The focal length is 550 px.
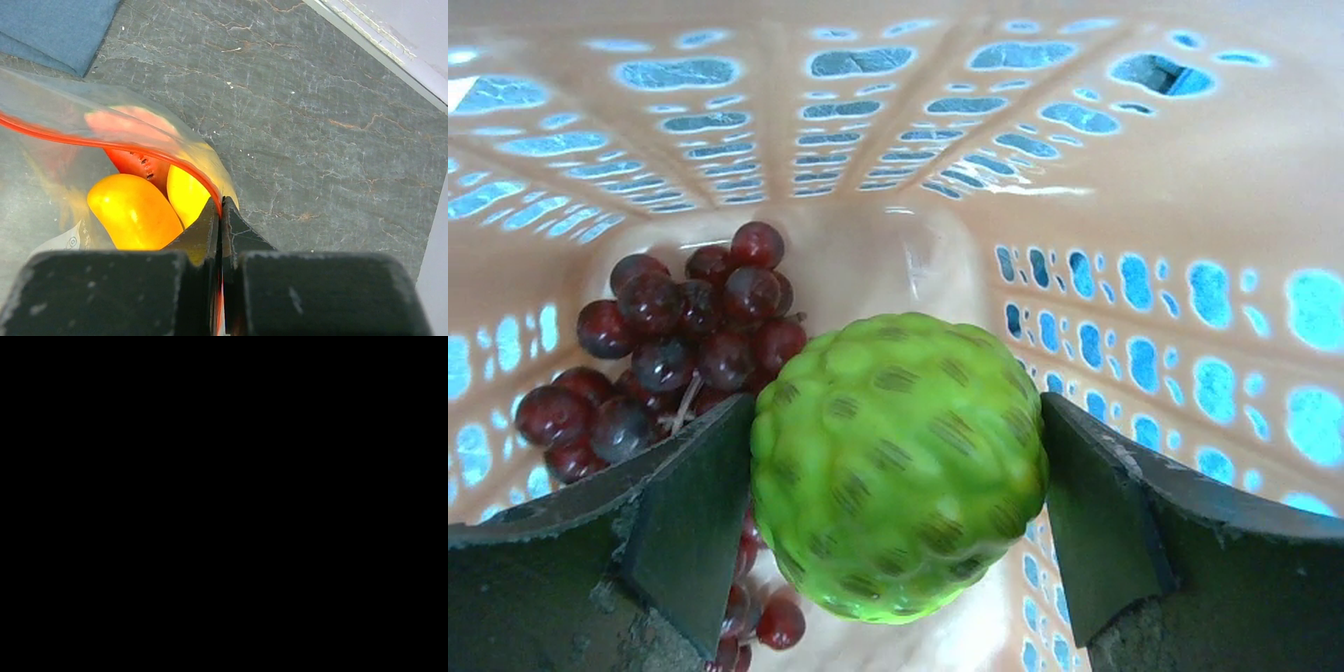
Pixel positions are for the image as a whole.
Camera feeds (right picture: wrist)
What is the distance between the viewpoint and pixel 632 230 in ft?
0.590

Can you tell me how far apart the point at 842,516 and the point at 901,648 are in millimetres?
182

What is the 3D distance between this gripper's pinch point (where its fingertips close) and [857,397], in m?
0.039

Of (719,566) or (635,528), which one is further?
(719,566)

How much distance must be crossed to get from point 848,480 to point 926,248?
0.409ft

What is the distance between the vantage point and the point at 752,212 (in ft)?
0.618

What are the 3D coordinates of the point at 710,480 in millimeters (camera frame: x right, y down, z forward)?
(-40, 30, 111)

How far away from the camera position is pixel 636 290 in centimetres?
15.5

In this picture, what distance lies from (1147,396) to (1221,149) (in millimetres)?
70

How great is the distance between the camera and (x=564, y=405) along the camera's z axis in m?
0.150

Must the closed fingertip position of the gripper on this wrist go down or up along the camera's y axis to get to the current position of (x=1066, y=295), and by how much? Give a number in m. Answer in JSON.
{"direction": "up", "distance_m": 0.032}

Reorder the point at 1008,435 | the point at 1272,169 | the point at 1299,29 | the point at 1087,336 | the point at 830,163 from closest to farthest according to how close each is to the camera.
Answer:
the point at 1299,29, the point at 1272,169, the point at 1008,435, the point at 830,163, the point at 1087,336

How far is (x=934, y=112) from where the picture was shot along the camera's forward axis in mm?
102

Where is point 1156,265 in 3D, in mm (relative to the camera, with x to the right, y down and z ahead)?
(60, -17, 129)

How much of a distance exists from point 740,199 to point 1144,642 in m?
0.153

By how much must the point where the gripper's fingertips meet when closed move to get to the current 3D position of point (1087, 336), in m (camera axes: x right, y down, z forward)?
(0.057, -0.019, 0.013)

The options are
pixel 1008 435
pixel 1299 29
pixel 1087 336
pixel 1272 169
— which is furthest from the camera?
pixel 1087 336

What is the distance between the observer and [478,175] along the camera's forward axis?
0.090 meters

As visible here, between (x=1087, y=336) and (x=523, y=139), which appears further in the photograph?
(x=1087, y=336)

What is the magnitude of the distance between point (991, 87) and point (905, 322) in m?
0.056

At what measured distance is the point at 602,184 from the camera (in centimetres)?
11.7

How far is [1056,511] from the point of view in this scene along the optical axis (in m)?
0.131

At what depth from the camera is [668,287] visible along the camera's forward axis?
6.29 inches

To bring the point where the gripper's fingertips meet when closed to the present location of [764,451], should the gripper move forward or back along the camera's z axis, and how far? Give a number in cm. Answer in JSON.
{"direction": "back", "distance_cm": 3.2}

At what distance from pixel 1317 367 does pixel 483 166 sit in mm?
146

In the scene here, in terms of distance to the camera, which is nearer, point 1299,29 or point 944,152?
point 1299,29

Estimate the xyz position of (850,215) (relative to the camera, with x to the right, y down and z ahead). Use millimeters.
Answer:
(-20, -44, 202)
